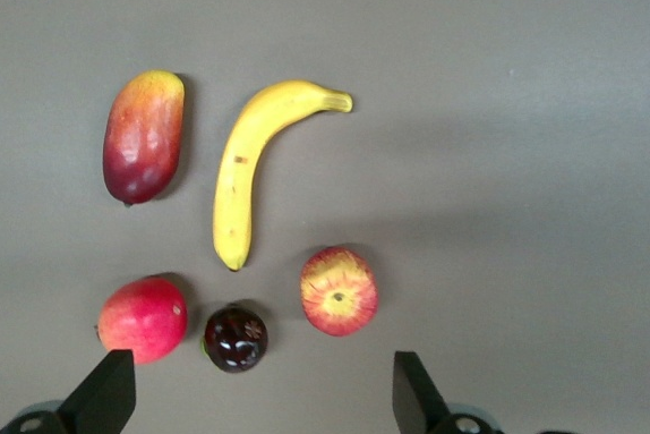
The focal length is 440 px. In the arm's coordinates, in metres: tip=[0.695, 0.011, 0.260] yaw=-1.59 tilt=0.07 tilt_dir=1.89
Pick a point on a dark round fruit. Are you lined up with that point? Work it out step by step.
Dark round fruit: pixel (236, 333)
Where the gripper would land: (297, 242)
Gap right in the image: about -0.054 m
Gap up in the image: about -0.073 m
Image right, in the arm's axes = (cos(yaw), sin(yaw)) = (cos(-1.59), sin(-1.59)) = (-0.019, -1.000)
Image up, in the arm's axes = (-sin(yaw), cos(yaw)) = (1.000, -0.019)
Move = gap right * image right + gap up * image up = -0.054 * (-0.019, -1.000) + (-0.073) * (1.000, -0.019) = (-0.072, 0.055) m
Target = tip + move = (0.695, 0.011) + (-0.072, 0.055) = (0.623, 0.066) m
Distance to move = sqrt((-0.072)^2 + 0.055^2) = 0.091 m
Lined up (within 0.02 m)? 0.091 >= 0.02, so no
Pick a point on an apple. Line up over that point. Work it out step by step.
Apple: pixel (339, 292)
Where the gripper would land: (297, 242)
Gap right in the image: about 0.037 m
Gap up in the image: about -0.030 m
Image right, in the arm's axes = (cos(yaw), sin(yaw)) = (cos(-1.59), sin(-1.59)) = (-0.019, -1.000)
Image up, in the arm's axes = (-sin(yaw), cos(yaw)) = (1.000, -0.019)
Move = gap right * image right + gap up * image up = 0.037 * (-0.019, -1.000) + (-0.030) * (1.000, -0.019) = (-0.031, -0.036) m
Target = tip + move = (0.695, 0.011) + (-0.031, -0.036) = (0.664, -0.025) m
Distance to move = sqrt((-0.031)^2 + (-0.036)^2) = 0.048 m
Lined up to begin with (within 0.02 m)? 0.048 >= 0.02, so no
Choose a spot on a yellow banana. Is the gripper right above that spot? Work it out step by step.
Yellow banana: pixel (289, 101)
Where the gripper would land: (297, 242)
Gap right in the image: about -0.003 m
Gap up in the image: about 0.129 m
Image right, in the arm's axes = (cos(yaw), sin(yaw)) = (cos(-1.59), sin(-1.59)) = (-0.019, -1.000)
Image up, in the arm's axes = (-sin(yaw), cos(yaw)) = (1.000, -0.019)
Move = gap right * image right + gap up * image up = -0.003 * (-0.019, -1.000) + 0.129 * (1.000, -0.019) = (0.129, 0.001) m
Target = tip + move = (0.695, 0.011) + (0.129, 0.001) = (0.824, 0.012) m
Distance to move = sqrt(0.129^2 + 0.001^2) = 0.129 m
Lined up (within 0.02 m)? 0.129 >= 0.02, so no
